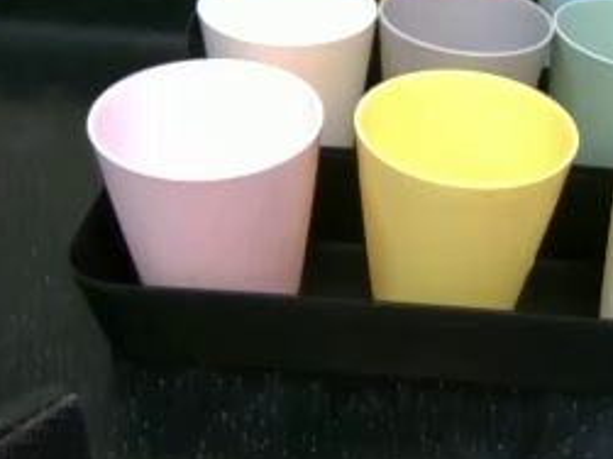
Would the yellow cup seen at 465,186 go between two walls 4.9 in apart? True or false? true
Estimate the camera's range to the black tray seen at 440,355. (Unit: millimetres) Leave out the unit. 282
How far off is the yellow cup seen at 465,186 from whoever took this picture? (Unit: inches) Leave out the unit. 9.6
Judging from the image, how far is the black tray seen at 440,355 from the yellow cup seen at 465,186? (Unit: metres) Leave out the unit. 0.070
